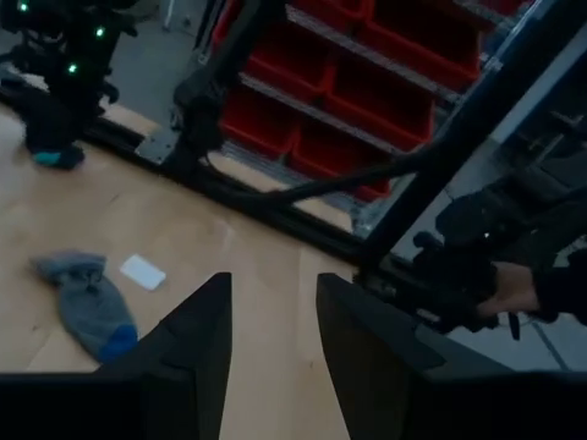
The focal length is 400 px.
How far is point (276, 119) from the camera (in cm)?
202.2
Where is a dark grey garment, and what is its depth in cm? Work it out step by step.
Pixel: (97, 318)
Edges: (60, 315), (115, 286)
Size in pixels = √((115 − 60)² + (315 − 286)²) = 62 px
Actual size ≈ 6.2 cm
Depth = focal length × actual size ÷ size in pixels = 400 × 6.2 ÷ 62 = 40.0 cm
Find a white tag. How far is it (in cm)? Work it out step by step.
Pixel: (137, 269)
Edges: (126, 261), (159, 283)
Size in pixels = √((159 − 126)² + (283 − 261)²) = 40 px
Actual size ≈ 5.0 cm
Depth = focal length × actual size ÷ size in pixels = 400 × 5.0 ÷ 40 = 50.0 cm
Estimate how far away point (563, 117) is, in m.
4.919
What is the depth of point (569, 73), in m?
4.719
